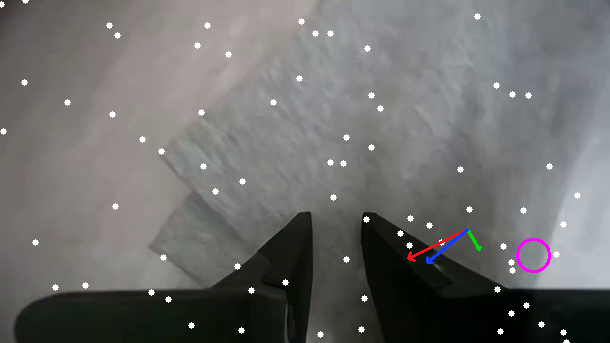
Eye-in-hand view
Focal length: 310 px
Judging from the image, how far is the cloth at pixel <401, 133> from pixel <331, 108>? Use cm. 2.9 centimetres
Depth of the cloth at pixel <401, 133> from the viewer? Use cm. 11.9 centimetres
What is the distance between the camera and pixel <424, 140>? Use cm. 11.8 centimetres
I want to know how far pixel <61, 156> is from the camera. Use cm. 12.4 centimetres
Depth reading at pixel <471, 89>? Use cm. 12.0 centimetres
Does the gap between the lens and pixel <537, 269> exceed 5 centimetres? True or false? True
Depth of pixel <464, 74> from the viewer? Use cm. 12.1 centimetres
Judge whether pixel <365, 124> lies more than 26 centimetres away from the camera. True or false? False
